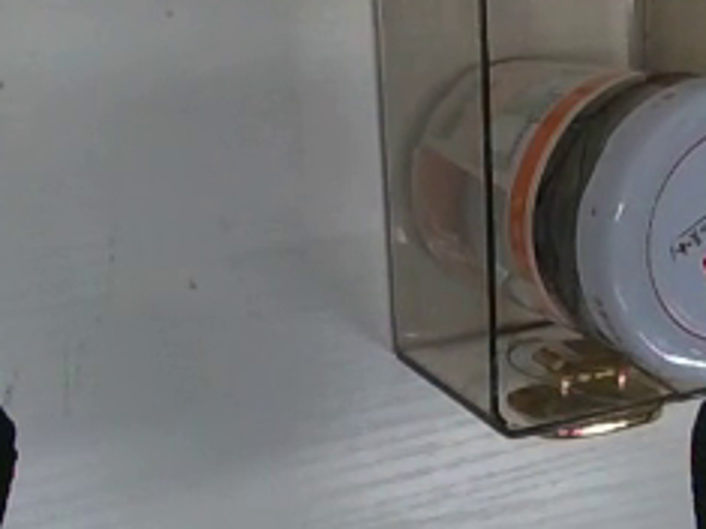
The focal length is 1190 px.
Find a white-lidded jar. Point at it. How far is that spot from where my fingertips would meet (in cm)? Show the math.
Where the fingertips would meet: at (342, 411), depth ~ 14.9 cm
White-lidded jar: at (674, 214), depth ~ 22.6 cm
Forward = object depth - fingertip depth = 22.6 - 14.9 = 7.7 cm
Right of the fingertips ~ 6.0 cm
Down from the fingertips ~ -2.9 cm
Distance = sqrt(forward**2 + right**2 + down**2) = sqrt(7.7**2 + 6.0**2 + (-2.9)**2) = 10.2 cm
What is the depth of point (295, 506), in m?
0.314
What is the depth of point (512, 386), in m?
0.302
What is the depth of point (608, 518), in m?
0.355
